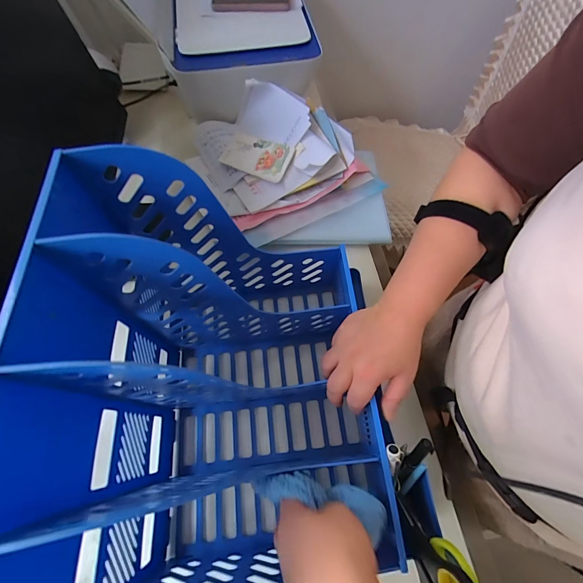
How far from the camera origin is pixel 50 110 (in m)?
0.596

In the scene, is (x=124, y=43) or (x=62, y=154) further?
(x=124, y=43)

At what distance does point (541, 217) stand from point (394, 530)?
294 millimetres

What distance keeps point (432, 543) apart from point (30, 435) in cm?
36.9

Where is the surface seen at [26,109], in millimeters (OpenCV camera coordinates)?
(-513, -354, 587)

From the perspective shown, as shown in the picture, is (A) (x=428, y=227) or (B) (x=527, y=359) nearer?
(B) (x=527, y=359)

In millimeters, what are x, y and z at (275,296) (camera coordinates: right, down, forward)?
(-26, 6, 517)

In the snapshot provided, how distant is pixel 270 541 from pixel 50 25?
30.80 inches

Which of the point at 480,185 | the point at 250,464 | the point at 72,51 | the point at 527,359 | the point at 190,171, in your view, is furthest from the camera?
the point at 72,51

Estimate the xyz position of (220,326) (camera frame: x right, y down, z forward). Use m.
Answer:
(-0.089, 0.043, 0.390)

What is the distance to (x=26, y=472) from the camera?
264 millimetres

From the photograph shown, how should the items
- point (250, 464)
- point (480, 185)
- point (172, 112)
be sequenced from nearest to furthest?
point (480, 185) < point (250, 464) < point (172, 112)

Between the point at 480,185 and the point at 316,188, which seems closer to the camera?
the point at 480,185

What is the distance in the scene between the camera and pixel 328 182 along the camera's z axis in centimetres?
56.8

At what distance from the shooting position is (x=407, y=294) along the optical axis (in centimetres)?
32.9

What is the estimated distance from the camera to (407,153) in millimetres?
1040

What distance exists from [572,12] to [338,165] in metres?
0.731

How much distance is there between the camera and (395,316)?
0.326 meters

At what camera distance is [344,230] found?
550 mm

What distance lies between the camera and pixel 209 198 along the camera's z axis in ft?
1.003

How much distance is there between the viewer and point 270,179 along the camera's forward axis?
554mm

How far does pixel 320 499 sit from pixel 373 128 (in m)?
1.135

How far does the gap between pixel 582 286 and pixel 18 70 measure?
82.2cm
